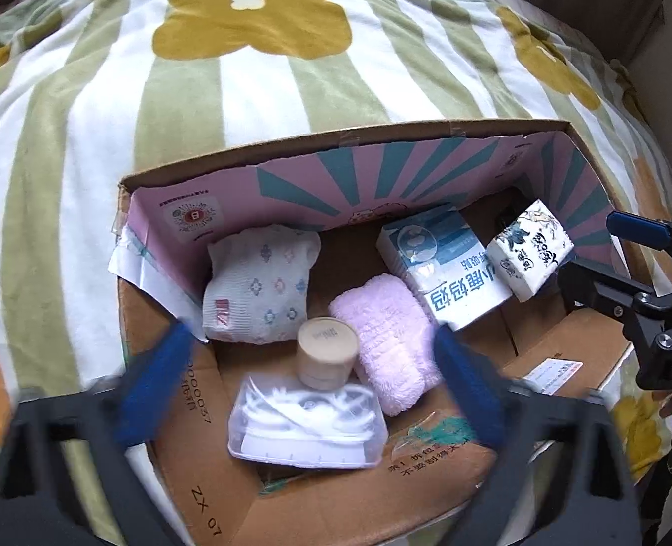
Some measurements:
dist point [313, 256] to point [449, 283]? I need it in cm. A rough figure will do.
My estimate is 9 cm.
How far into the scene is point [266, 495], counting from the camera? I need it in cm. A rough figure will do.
About 13 cm from the camera.
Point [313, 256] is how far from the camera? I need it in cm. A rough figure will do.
The camera is 17 cm from point [313, 256].
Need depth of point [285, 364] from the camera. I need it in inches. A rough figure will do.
It's about 7 in away.
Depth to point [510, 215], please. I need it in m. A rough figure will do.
The depth is 0.24 m.
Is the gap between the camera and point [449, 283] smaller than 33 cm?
yes
